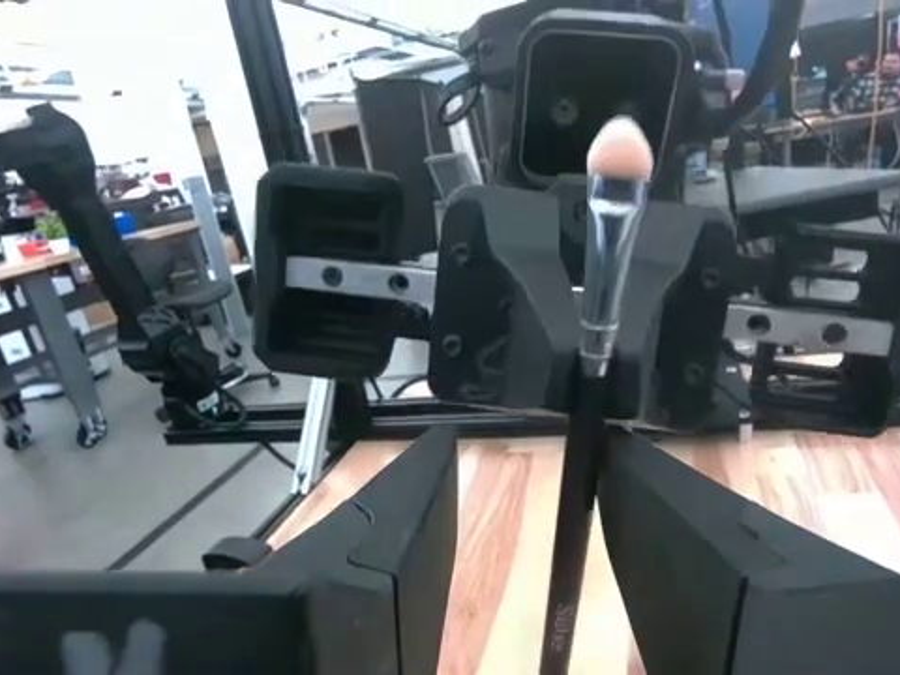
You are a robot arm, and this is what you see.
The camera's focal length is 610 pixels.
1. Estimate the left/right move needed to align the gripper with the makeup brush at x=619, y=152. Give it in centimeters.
Something like 1.0 cm right.
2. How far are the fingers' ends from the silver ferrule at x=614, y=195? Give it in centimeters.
4.7 cm, roughly.
